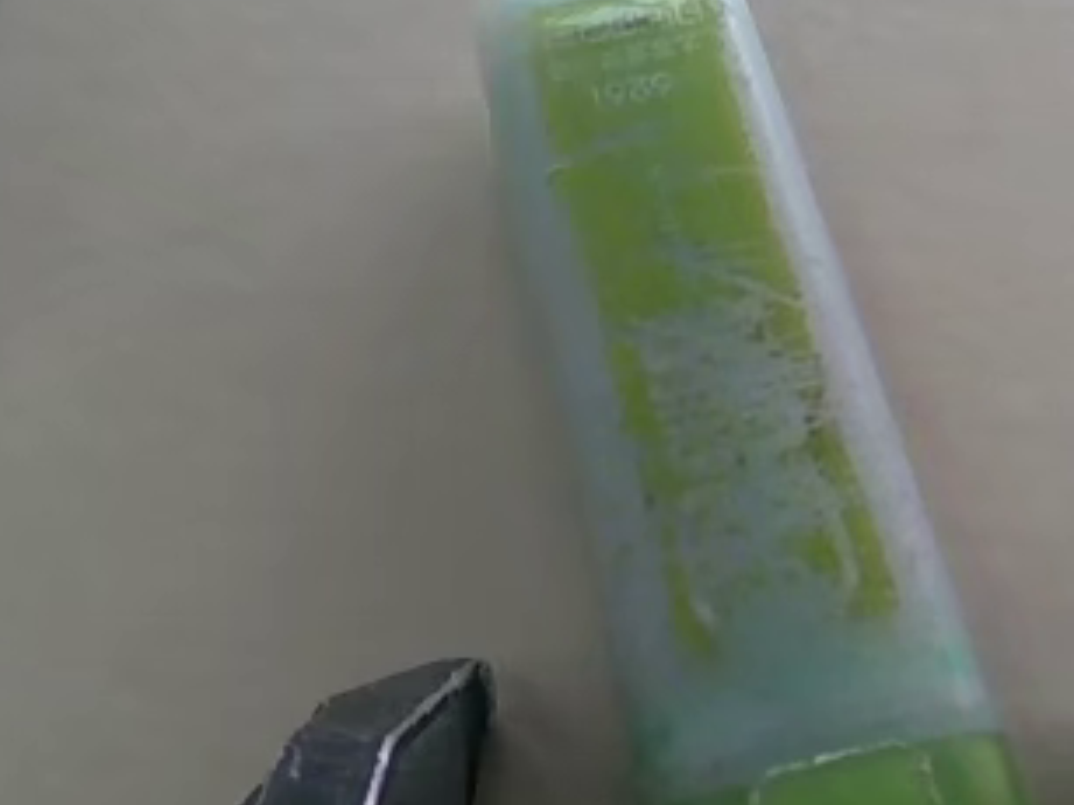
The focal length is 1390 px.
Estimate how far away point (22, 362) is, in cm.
11.6
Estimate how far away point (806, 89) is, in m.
0.128
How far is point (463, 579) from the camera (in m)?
0.107
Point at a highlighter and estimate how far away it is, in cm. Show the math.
Location: (767, 670)
Edge pixels: (624, 694), (953, 588)
Apparent span = sqrt((953 - 624)^2 + (694 - 588)^2) = 346 px
Physical span ≈ 2.4 cm
Depth = focal length * physical span / apparent span = 1390 * 2.4 / 346 = 9.6 cm
